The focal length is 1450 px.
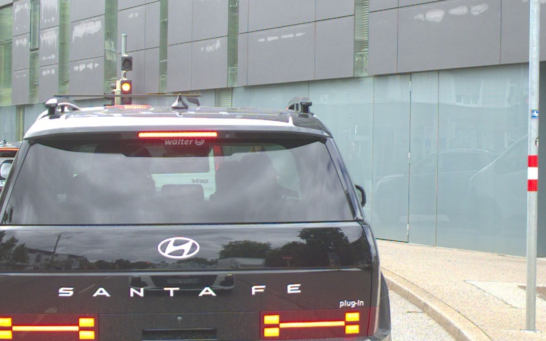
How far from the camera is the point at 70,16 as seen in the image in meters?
41.0

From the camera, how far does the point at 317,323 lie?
232 inches

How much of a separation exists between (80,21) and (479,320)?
100 ft

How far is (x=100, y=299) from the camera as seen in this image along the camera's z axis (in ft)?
18.9

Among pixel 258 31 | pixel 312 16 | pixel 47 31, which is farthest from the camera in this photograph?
pixel 47 31

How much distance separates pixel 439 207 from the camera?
75.8ft

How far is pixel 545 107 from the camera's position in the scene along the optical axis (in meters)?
20.5

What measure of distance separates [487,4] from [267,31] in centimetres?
783

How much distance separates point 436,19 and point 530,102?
2737mm

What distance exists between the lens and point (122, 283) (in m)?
5.76

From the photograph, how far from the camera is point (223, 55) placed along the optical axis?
102 ft

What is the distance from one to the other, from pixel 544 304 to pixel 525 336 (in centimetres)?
247

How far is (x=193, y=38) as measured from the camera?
32544mm

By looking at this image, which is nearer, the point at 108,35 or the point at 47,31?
the point at 108,35

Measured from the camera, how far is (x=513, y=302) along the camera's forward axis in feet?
43.8

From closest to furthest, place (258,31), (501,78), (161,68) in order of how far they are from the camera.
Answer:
(501,78), (258,31), (161,68)

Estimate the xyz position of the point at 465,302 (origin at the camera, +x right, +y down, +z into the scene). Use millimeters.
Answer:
(1765, 1204, 13294)

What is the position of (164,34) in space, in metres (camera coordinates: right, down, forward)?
(-2.56, -3.18, 34.20)

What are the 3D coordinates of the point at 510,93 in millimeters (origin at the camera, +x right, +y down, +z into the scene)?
(3525, -1141, 21436)

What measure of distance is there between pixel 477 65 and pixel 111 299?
16.7m

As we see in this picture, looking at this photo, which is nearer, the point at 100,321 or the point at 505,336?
the point at 100,321

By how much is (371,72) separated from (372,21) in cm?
88
